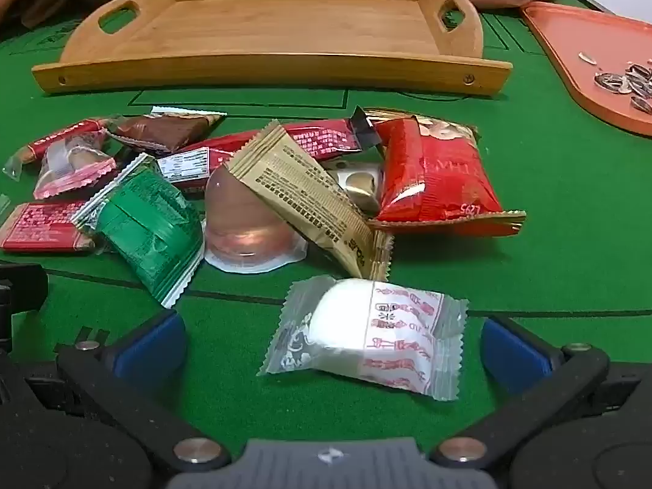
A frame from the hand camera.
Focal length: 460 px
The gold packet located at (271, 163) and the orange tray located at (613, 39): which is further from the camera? the orange tray
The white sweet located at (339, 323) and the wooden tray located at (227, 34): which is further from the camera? the wooden tray
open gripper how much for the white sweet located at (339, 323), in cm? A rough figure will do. 2 cm
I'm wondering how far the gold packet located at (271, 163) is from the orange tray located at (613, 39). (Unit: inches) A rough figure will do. 20 in
